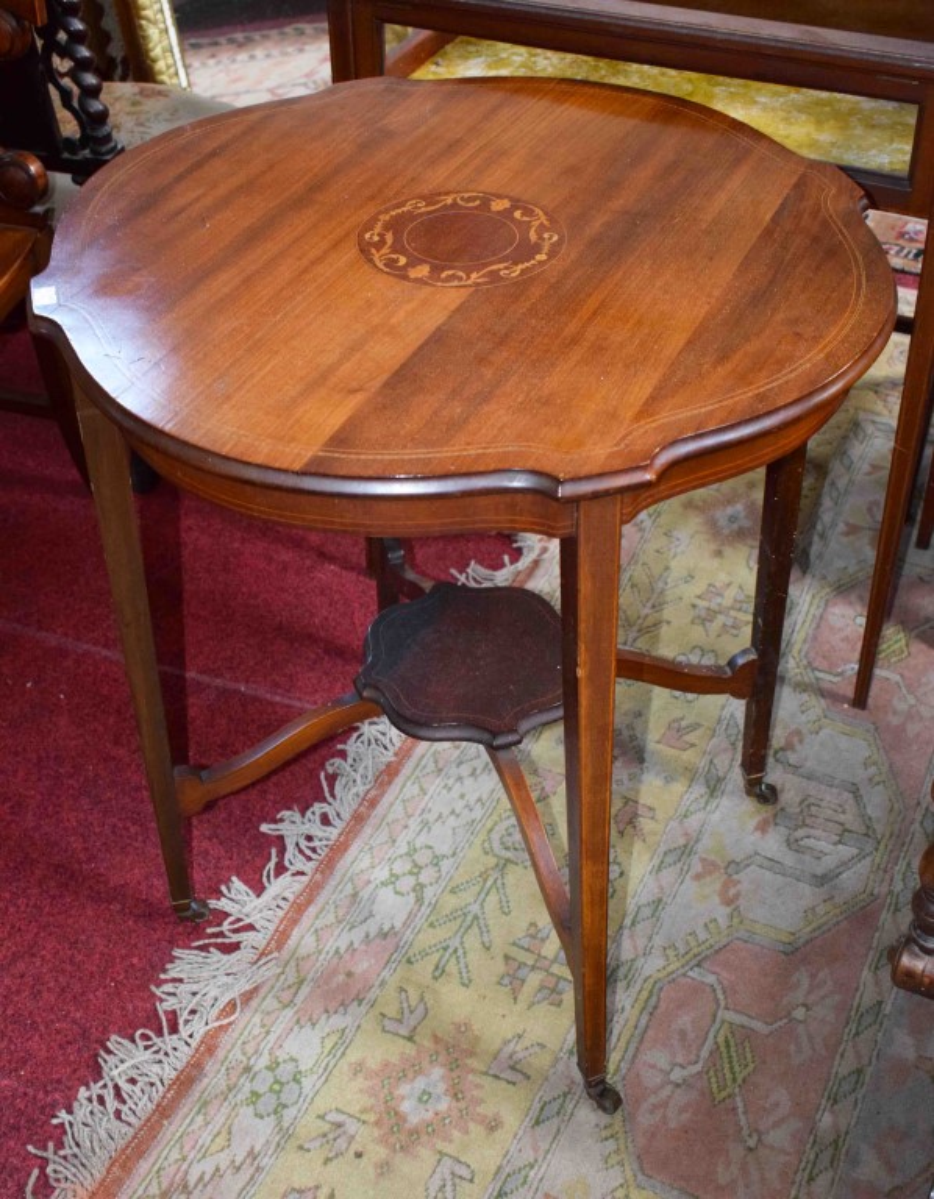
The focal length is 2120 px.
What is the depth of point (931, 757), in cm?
249.7
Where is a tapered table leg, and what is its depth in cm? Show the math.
Pixel: (589, 764)
Edge pixels: (589, 501), (608, 1110)
Size in pixels = √((608 - 589)² + (1110 - 501)²) = 609 px
Physical size ≈ 52.8 cm
Distance = focal length × physical size / size in pixels = 2120 × 52.8 / 609 = 183.8 cm
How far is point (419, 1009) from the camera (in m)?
2.217
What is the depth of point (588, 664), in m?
1.798
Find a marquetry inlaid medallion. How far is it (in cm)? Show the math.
Pixel: (461, 239)
Edge pixels: (358, 239), (564, 238)
Size in pixels = √((564 - 358)² + (239 - 238)²) = 206 px
Physical size ≈ 19.4 cm
Distance = focal length × physical size / size in pixels = 2120 × 19.4 / 206 = 199.7 cm
